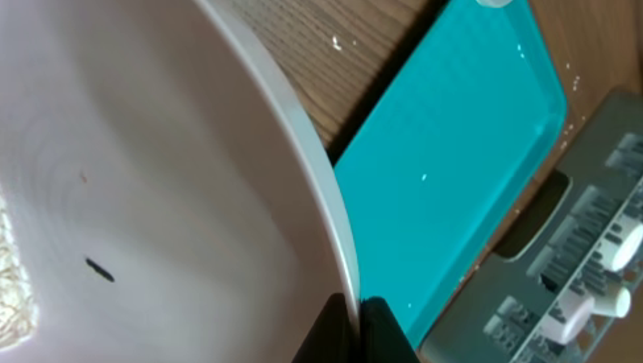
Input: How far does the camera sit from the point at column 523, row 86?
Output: About 44 centimeters.
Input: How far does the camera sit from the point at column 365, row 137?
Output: About 34 centimeters.
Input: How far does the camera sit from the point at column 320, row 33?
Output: About 28 centimeters.
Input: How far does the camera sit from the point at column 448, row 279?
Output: About 53 centimeters.
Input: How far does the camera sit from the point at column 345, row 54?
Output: About 30 centimeters.
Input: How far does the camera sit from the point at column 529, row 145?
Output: About 51 centimeters.
